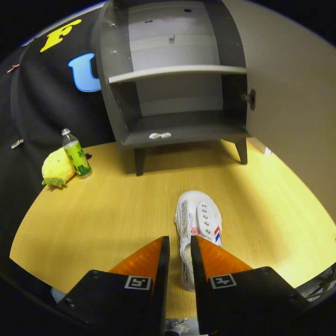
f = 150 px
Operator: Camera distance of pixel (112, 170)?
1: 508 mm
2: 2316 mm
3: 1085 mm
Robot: 1: 508 mm
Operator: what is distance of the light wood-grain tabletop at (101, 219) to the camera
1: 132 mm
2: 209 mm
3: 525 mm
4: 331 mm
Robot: 4: 331 mm
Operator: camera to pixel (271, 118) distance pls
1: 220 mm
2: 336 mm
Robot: 1: 220 mm
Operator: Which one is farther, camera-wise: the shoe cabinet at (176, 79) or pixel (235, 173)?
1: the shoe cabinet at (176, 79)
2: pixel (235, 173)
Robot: 1: the shoe cabinet at (176, 79)
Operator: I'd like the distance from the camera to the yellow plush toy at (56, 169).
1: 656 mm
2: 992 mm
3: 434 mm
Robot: 3: 434 mm
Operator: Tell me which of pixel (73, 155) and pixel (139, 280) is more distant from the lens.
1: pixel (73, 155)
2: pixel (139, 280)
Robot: 1: pixel (73, 155)
